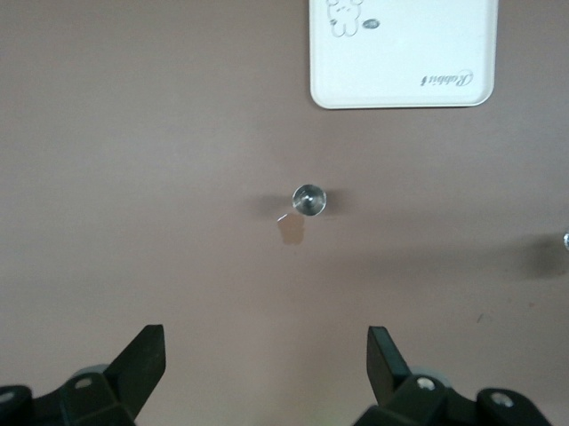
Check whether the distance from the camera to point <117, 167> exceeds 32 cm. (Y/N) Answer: Y
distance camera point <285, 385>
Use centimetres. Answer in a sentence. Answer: Relative to the camera, point <285, 385> sits at a depth of 65.9 cm.
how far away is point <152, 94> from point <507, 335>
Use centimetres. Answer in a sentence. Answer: The distance separating point <507, 335> and point <152, 94> is roughly 78.1 cm.
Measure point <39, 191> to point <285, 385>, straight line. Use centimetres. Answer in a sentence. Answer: The Euclidean distance from point <39, 191> to point <285, 385> measures 58.5 cm.
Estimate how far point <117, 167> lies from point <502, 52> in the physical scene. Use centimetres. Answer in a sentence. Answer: The direct distance between point <502, 52> and point <117, 167> works out to 69.8 cm.
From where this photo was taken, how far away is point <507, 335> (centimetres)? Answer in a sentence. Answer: The distance between the lens and point <507, 335> is 63.7 cm.
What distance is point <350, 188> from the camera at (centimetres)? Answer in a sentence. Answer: The distance from the camera to point <350, 188> is 61.2 cm.
